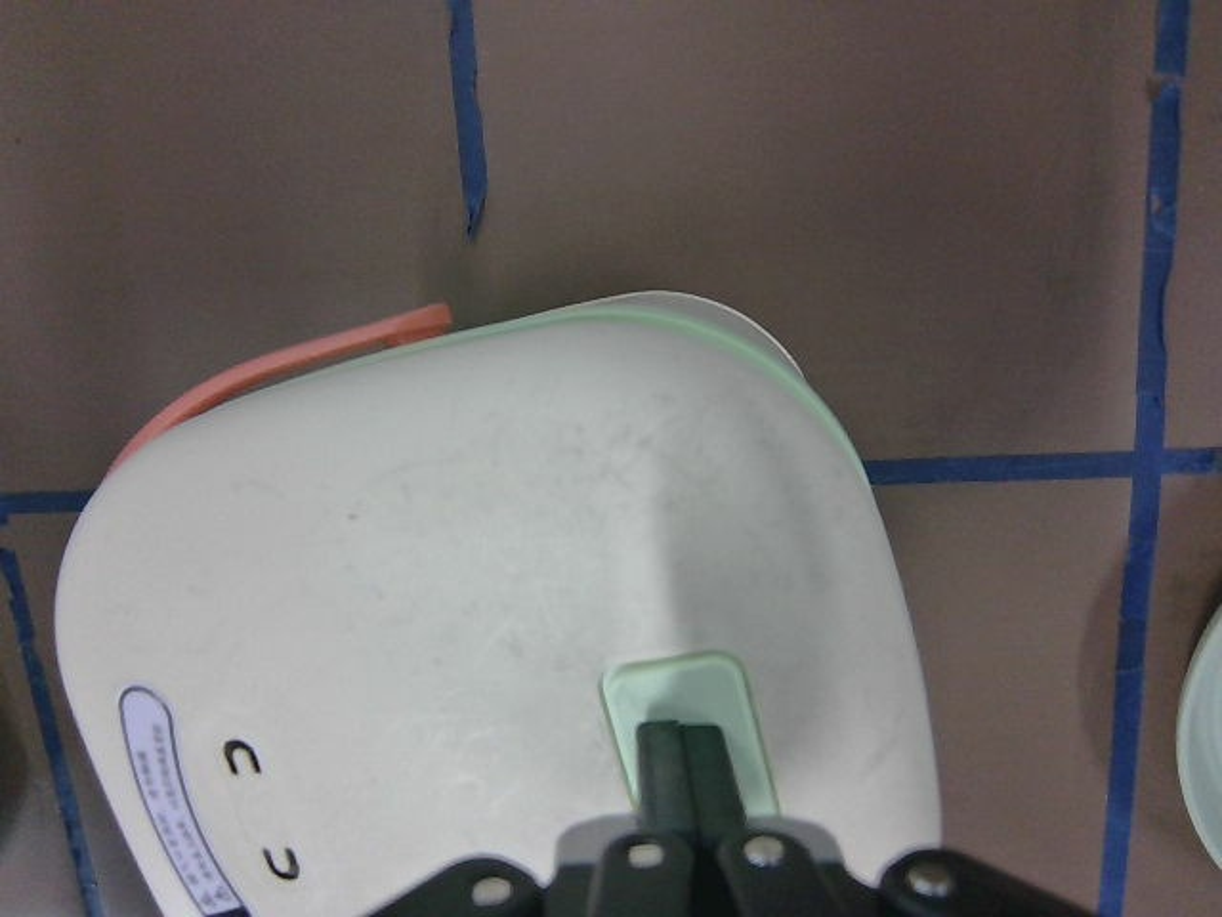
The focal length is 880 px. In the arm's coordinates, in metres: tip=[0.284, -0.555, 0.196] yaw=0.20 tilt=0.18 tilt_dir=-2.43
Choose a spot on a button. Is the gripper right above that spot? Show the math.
Button: pixel (736, 698)
Going straight down, the gripper lands at: (723, 516)
Gap right in the image ≈ 0.010 m
Gap up in the image ≈ 0.013 m (as if seen from straight overhead; perspective puts the point's pixel below the landing spot)
Image right, in the arm's axes = (cos(yaw), sin(yaw)) = (cos(0.20), sin(0.20)) = (0.980, 0.199)
Image up, in the arm's axes = (-sin(yaw), cos(yaw)) = (-0.199, 0.980)
Move = gap right × image right + gap up × image up = 0.010 × (0.980, 0.199) + 0.013 × (-0.199, 0.980) = (0.007, 0.015) m
Target = tip + move = (0.284, -0.555) + (0.007, 0.015) = (0.291, -0.540) m
Length of the move = √(0.007² + 0.015²) = 0.017 m
Lined up (within 0.02 m)? 0.017 < 0.02, so yes
